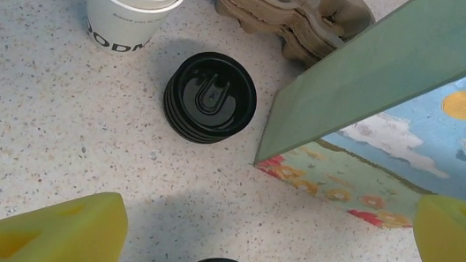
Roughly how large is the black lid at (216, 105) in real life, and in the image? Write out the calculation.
Physical span ≈ 8.5 cm
Edges: (179, 68), (240, 129)
Span in the image = √((240 - 179)² + (129 - 68)²) = 86 px
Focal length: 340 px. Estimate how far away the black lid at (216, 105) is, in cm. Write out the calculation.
Distance from the camera = focal length × physical span / span in the image = 340 × 8.5 / 86 = 33.6 cm
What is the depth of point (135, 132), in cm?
34.6
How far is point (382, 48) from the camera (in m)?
0.289
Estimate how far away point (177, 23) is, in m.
0.423
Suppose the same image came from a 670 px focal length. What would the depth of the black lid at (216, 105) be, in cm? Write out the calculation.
Distance from the camera = focal length × physical span / span in the image = 670 × 8.5 / 86 = 66.2 cm
